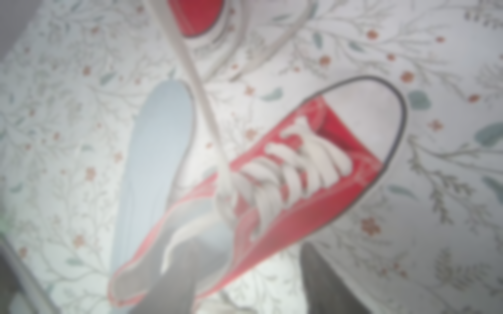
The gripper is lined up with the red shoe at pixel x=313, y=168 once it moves 4.5 cm right and 2.3 cm up.
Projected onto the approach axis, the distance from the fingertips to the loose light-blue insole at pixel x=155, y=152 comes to 12.3 cm.
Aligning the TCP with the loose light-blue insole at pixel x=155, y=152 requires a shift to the left.
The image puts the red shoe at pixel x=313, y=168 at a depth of 12.5 cm.
